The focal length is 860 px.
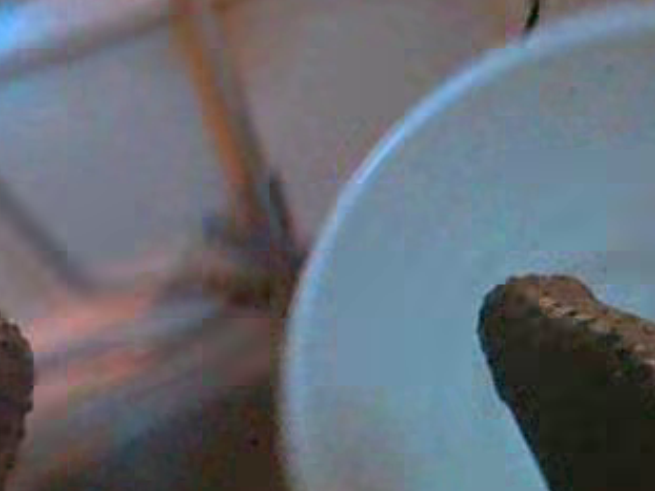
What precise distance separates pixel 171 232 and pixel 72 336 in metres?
0.094

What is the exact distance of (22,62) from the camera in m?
0.505

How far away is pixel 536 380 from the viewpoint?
0.325ft

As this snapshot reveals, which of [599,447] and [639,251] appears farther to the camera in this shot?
[639,251]

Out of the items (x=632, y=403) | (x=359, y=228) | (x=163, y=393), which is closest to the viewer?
(x=632, y=403)

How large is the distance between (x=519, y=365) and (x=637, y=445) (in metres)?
0.025

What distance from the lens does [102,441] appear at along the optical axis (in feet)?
1.537

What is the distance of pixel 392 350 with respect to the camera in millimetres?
196

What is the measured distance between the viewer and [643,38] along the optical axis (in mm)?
188

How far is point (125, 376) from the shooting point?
545 mm

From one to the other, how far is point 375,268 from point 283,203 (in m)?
0.377

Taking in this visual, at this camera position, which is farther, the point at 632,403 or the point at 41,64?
the point at 41,64

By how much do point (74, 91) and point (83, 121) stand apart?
19mm

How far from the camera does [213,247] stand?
57.0cm

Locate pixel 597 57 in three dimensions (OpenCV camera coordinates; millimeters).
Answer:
(56, -39, 191)

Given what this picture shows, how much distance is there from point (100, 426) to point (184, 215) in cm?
15.2

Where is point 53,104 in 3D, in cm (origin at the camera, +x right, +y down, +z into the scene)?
(-17.1, -8.8, 51.9)

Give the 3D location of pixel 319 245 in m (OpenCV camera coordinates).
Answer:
(-0.002, 0.000, 0.185)

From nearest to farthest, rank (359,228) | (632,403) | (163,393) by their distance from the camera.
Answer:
(632,403) → (359,228) → (163,393)

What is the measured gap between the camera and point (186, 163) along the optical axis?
557mm

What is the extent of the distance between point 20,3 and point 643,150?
1.334 ft

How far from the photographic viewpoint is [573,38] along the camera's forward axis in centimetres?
19.0

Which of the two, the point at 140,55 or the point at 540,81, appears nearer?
the point at 540,81
